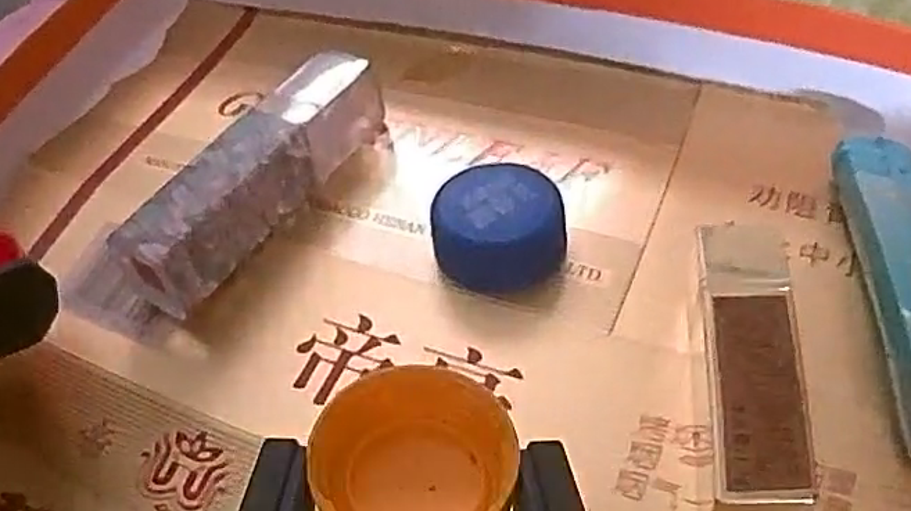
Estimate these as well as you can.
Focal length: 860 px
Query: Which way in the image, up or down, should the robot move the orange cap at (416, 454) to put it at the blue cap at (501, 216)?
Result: Up.
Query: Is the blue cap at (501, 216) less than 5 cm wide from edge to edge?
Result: Yep.
